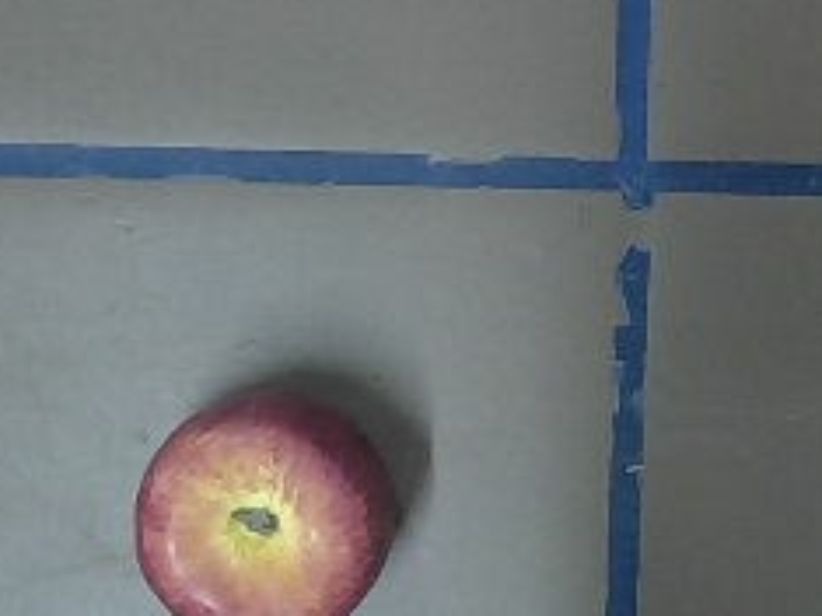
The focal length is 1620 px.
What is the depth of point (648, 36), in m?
0.493
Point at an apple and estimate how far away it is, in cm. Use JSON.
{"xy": [264, 498], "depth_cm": 44.9}
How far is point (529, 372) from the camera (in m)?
0.506
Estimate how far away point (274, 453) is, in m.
0.449
